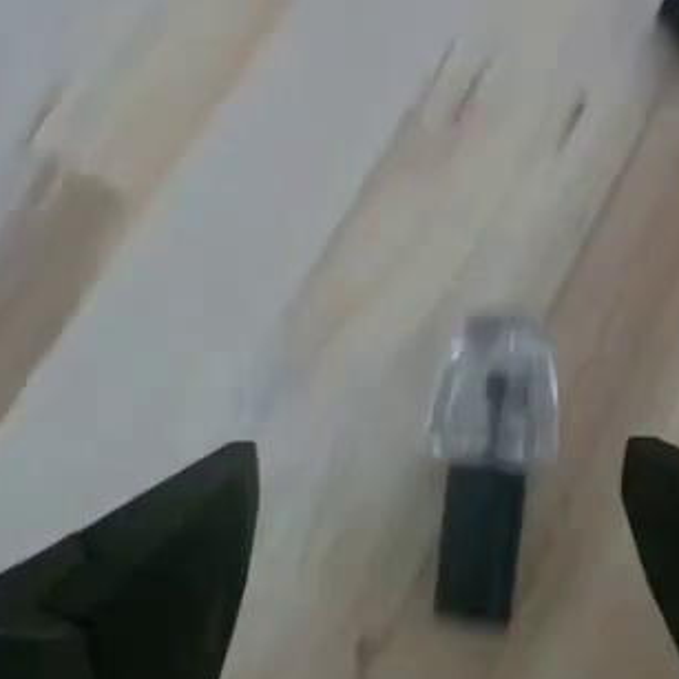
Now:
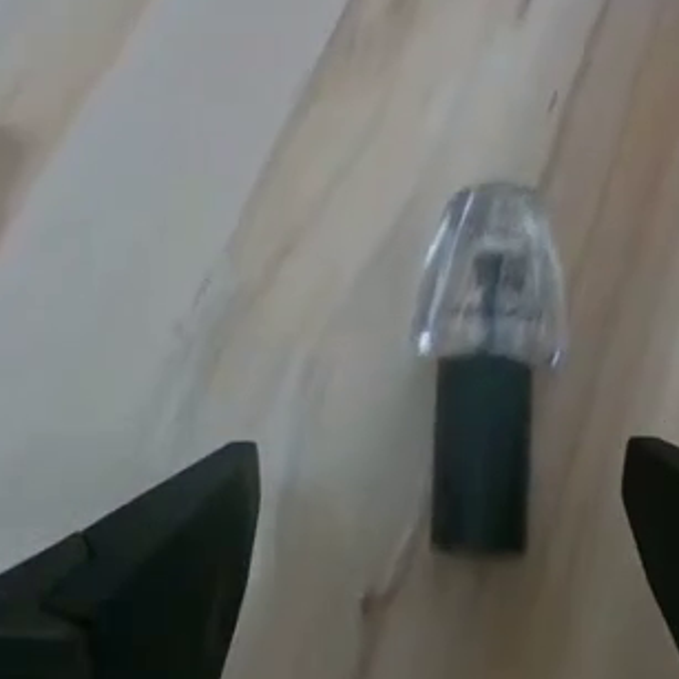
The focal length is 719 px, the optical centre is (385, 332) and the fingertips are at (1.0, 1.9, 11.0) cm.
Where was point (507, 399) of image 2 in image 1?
[501, 501]
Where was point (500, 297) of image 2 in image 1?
[504, 412]
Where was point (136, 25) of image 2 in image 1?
[224, 101]
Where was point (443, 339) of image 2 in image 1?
[454, 444]
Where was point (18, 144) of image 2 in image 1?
[113, 202]
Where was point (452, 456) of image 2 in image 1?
[451, 541]
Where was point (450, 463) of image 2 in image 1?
[448, 546]
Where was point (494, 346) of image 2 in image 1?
[496, 452]
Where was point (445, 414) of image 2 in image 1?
[451, 509]
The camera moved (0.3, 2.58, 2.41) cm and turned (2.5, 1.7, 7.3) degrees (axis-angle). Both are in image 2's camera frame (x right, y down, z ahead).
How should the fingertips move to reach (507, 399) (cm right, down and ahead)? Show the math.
Same point in image 1: (501, 501)
Lens distortion: small
With the camera's turn undone = (501, 501) rotated by (-2.5, -1.7, -7.3) degrees = (503, 519)
Shift in y = 519 - 399 = 120 px
Pixels from centre = 519 - 332 = 187 px
Depth = (focal length · move down - pixels from centre · move ahead) / shift = (719 · 2.58 - 187 · 2.41) / 120 = (1855.02 - 450.67) / 120 = 1404.35 / 120 = 11.7 cm
Right of the camera = (x - centre x) · depth / focal length = (507 - 385) · 11.7 / 719 = 2.0 cm
Down from the camera = (y - centre y) · depth / focal length = (399 - 332) · 11.7 / 719 = 1.1 cm
Offset = (right, down, depth) - fingertips = (2.0, 1.1, 11.7) - (1.0, 1.9, 11.0) = (1.0, -0.8, 0.7) cm
Between the fingers? maybe
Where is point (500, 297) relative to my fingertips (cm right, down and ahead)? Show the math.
Same point in image 1: (504, 412)
Lens distortion: small
With the camera's turn undone = (504, 412) rotated by (-2.5, -1.7, -7.3) degrees = (494, 429)
Shift in y = 429 - 297 = 132 px
Pixels from centre = 429 - 332 = 97 px
Depth = (focal length · move down - pixels from centre · move ahead) / shift = (719 · 2.58 - 97 · 2.41) / 132 = (1855.02 - 233.77) / 132 = 1621.25 / 132 = 12.3 cm
Right of the camera = (x - centre x) · depth / focal length = (500 - 385) · 12.3 / 719 = 2.0 cm
Down from the camera = (y - centre y) · depth / focal length = (297 - 332) · 12.3 / 719 = -0.6 cm
Offset = (right, down, depth) - fingertips = (2.0, -0.6, 12.3) - (1.0, 1.9, 11.0) = (1.0, -2.5, 1.3) cm
Between the fingers? no
